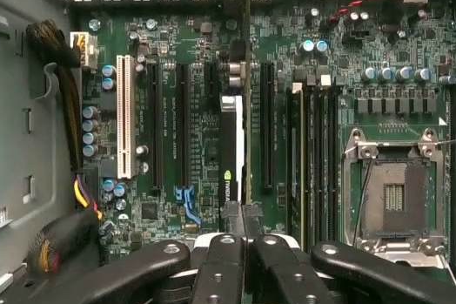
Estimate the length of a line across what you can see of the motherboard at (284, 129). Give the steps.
Physical size ≈ 27.1 cm
Endpoints: (83, 129), (449, 129)
Apparent size = 449 − 83 = 366 px
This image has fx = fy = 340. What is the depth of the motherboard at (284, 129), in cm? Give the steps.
Distance = focal length × physical size / apparent size = 340 × 27.1 / 366 = 25.2 cm
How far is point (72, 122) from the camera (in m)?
0.24
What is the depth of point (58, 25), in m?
0.23
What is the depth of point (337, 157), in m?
0.25
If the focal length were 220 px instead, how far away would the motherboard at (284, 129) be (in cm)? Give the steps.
Distance = focal length × physical size / apparent size = 220 × 27.1 / 366 = 16.3 cm
